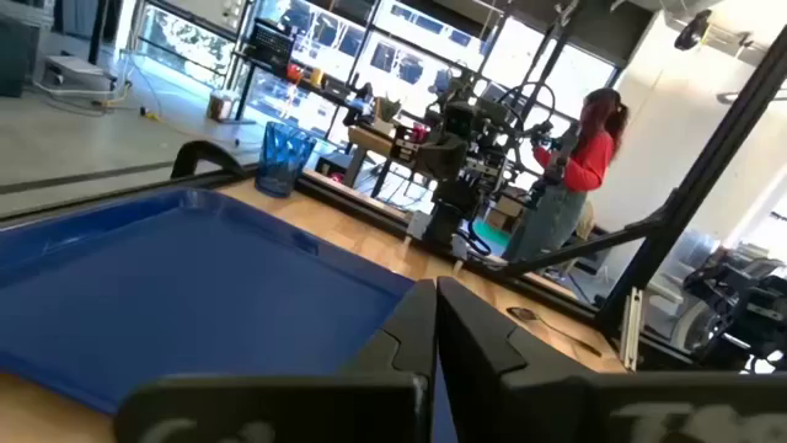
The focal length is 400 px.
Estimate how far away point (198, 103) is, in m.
4.518
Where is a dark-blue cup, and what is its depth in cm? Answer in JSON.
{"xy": [288, 143], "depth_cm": 67.5}
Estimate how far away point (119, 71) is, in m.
3.771
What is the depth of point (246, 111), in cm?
438.9
